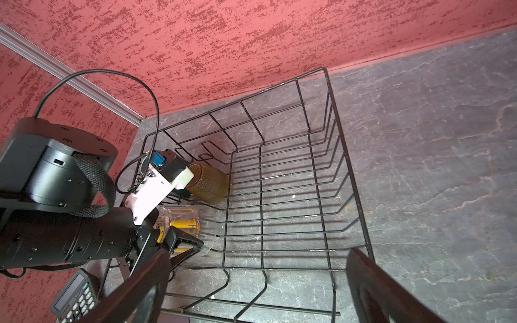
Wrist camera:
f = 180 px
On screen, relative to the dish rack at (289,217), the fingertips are lower.
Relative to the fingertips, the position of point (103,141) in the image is higher.
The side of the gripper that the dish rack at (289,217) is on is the right.
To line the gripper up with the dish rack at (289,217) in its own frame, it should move 6.1 centimetres to the right and 15.0 centimetres down.
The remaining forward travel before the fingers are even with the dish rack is 19.0 centimetres.
